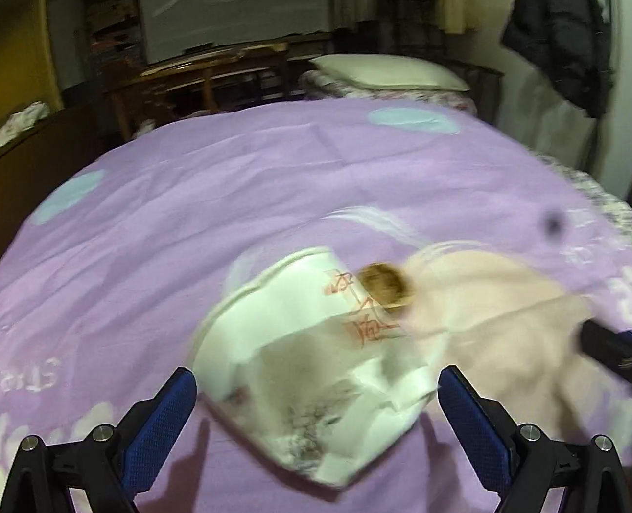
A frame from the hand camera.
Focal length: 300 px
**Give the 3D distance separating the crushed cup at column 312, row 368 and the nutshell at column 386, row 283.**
I get 3.2 inches.

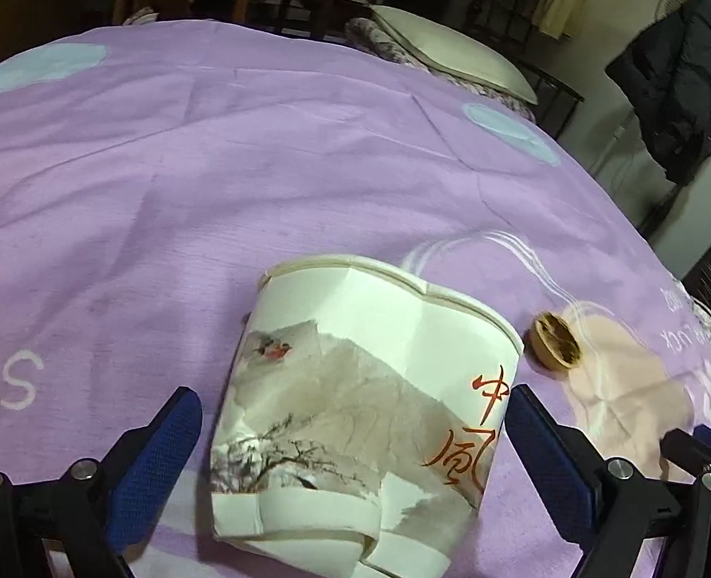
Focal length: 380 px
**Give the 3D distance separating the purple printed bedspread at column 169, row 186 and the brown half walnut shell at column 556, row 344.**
I get 8.5 inches.

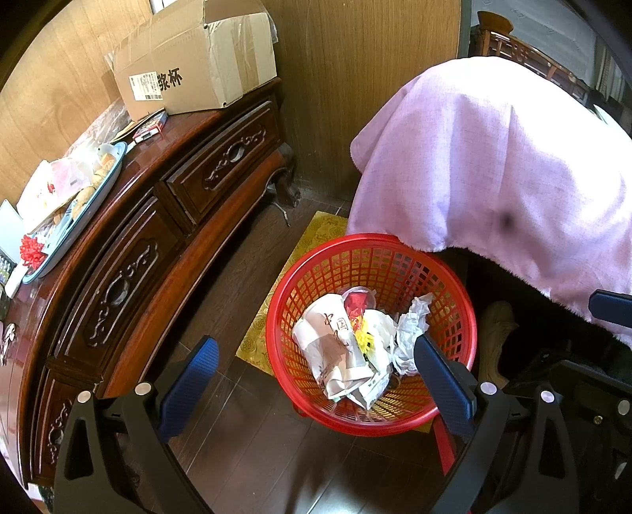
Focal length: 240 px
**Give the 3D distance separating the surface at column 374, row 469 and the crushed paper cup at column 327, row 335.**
I get 17.9 inches.

